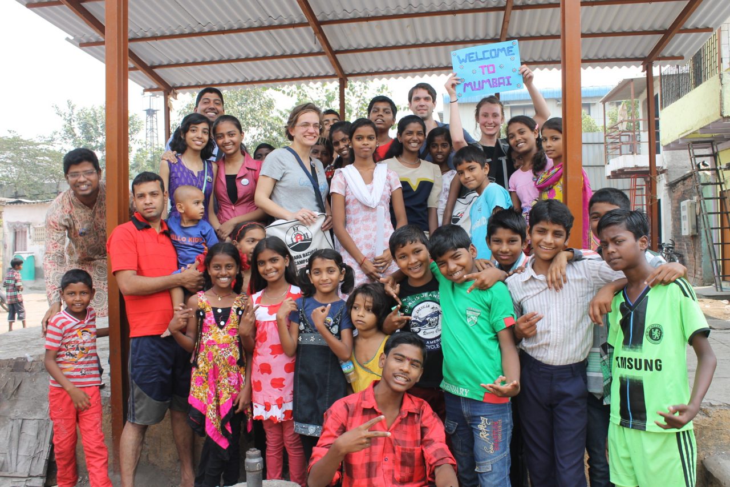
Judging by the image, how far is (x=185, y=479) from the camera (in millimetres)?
3510

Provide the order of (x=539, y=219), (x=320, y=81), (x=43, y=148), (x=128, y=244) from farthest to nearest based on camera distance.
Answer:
(x=43, y=148)
(x=320, y=81)
(x=128, y=244)
(x=539, y=219)

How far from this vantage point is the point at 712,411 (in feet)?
11.2

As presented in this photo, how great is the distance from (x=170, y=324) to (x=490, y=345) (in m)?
1.88

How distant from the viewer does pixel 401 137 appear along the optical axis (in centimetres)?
419

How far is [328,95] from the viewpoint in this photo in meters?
18.6

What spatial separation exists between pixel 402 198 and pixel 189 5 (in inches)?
132

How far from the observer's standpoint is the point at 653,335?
2.42 m

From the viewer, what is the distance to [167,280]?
3320mm

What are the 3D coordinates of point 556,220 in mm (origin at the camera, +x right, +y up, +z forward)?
(985, 117, 2738)

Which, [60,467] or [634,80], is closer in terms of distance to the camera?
[60,467]

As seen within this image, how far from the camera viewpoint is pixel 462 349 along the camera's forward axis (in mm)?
2752

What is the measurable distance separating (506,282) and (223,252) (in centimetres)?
169

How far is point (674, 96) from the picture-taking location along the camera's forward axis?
13430 millimetres

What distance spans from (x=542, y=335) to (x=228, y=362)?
1.83m

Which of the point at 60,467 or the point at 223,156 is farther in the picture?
the point at 223,156

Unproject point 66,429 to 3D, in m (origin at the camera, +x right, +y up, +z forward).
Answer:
(-1.94, -1.21, 3.46)

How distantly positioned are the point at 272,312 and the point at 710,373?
2.25 metres

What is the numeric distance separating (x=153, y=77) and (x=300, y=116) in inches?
149

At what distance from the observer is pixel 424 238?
10.1ft

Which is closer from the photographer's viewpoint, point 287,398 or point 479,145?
point 287,398

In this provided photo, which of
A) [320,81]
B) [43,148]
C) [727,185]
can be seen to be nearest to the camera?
[320,81]

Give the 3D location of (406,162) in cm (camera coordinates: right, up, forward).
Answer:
(33, 63, 418)
